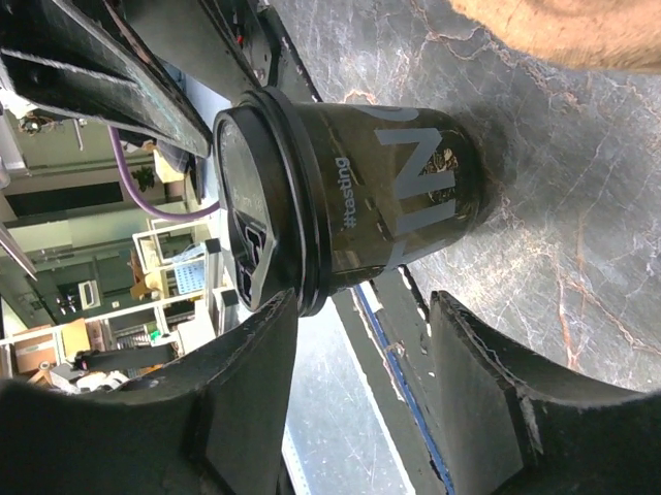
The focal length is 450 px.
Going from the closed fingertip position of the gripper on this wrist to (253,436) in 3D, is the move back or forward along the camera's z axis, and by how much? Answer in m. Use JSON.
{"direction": "back", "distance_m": 0.058}

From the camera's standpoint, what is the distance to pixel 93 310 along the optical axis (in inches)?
178.70

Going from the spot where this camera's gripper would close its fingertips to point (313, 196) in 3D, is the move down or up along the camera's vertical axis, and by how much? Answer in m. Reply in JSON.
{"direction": "up", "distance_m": 0.033}

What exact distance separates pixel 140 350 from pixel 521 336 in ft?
3.06

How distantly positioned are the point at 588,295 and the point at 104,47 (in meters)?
0.20

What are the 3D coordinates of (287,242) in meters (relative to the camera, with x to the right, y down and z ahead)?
(-0.013, -0.001, 0.145)

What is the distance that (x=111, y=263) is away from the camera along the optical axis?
4681 millimetres

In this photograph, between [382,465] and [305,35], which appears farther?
[382,465]

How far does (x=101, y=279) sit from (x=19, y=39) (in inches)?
195.00

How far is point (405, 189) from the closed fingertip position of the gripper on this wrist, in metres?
0.04

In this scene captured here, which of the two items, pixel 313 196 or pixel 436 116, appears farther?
pixel 436 116

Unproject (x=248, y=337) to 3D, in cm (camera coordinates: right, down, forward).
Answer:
(-1.8, 2.0, 10.1)

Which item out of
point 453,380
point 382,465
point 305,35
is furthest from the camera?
point 382,465

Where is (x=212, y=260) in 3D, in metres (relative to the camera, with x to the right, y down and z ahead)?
(-0.216, 0.024, 0.844)

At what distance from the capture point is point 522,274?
185 mm

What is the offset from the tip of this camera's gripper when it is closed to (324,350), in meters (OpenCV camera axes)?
(-0.016, 0.081, 0.282)

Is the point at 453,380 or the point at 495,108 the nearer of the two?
the point at 453,380

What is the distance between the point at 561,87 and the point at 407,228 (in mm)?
73

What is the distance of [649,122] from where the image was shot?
0.12 meters

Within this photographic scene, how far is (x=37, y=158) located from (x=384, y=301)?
4970mm

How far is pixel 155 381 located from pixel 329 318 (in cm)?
32.3

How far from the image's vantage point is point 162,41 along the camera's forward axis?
8.43 inches

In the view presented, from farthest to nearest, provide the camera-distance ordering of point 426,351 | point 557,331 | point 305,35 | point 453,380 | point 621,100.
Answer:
point 305,35 > point 426,351 > point 557,331 > point 621,100 > point 453,380

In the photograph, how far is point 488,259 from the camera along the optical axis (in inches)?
7.94

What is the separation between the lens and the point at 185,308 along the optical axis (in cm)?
361.5

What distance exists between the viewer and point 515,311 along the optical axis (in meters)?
0.19

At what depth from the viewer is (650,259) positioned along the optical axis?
13.3 cm
